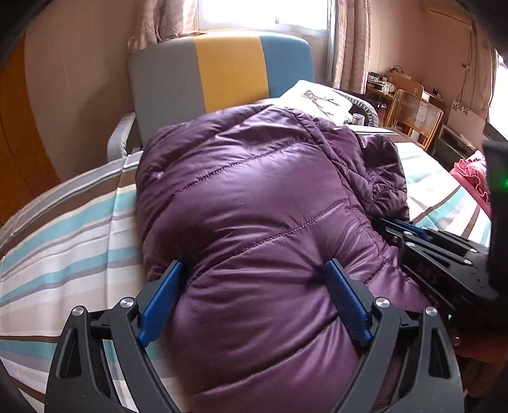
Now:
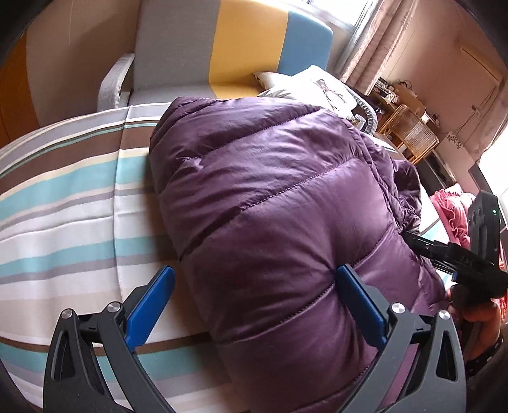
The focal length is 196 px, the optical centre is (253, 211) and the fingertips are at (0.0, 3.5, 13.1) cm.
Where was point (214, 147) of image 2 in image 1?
[172, 161]
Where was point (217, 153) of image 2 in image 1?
[173, 164]
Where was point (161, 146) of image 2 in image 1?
[139, 172]
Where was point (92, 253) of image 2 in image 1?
[93, 262]
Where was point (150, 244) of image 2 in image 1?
[135, 251]
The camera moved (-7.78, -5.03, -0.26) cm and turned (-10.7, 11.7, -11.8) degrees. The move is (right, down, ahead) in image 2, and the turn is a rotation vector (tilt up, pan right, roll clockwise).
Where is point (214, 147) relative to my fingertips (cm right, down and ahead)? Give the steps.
Match in image 1: (172, 161)
Lens distortion: too large to triangulate
Estimated depth ≈ 14.2 cm
Right of the camera ≈ -3.0 cm
Down from the camera ≈ -4.9 cm
Offset = (right, down, depth) − fingertips = (-3.0, -4.9, 14.2) − (0.0, 3.5, 13.1) = (-3.0, -8.4, 1.1) cm
Between the fingers? no
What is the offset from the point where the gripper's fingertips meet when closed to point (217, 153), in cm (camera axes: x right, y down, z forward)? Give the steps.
Match in image 1: (173, 164)
Lens distortion: too large to triangulate
Estimated depth ≈ 13.9 cm
Right of the camera ≈ -2.7 cm
Down from the camera ≈ -4.3 cm
Offset = (right, down, depth) − fingertips = (-2.7, -4.3, 13.9) − (0.0, 3.5, 13.1) = (-2.7, -7.8, 0.8) cm
Between the fingers? no
